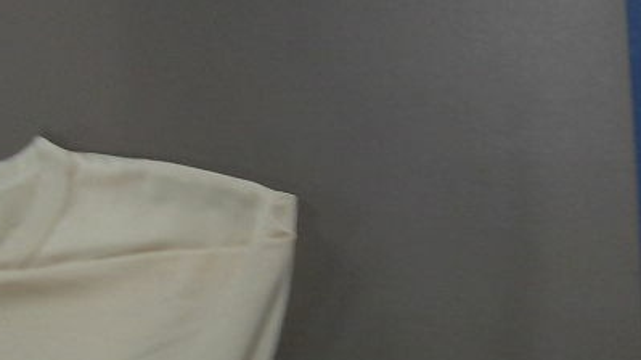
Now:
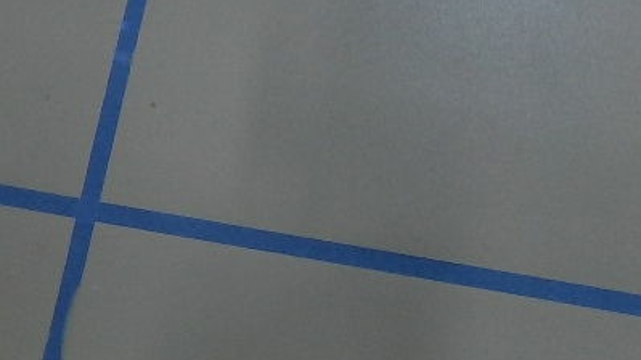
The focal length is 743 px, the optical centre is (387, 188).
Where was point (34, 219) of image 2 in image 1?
out of view
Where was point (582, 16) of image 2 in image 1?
out of view
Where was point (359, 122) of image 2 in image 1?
out of view
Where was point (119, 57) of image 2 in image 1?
out of view
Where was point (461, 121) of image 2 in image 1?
out of view
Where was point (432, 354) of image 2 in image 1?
out of view
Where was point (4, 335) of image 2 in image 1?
out of view
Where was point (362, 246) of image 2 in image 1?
out of view
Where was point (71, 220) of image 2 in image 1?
out of view
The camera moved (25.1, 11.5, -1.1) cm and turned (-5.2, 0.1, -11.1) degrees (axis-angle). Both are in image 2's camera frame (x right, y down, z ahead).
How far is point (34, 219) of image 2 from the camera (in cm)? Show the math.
Match in image 1: out of view, so can't triangulate
Estimated depth ≈ 36.5 cm
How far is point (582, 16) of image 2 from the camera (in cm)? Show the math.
Match in image 1: out of view, so can't triangulate
Estimated depth ≈ 36.8 cm
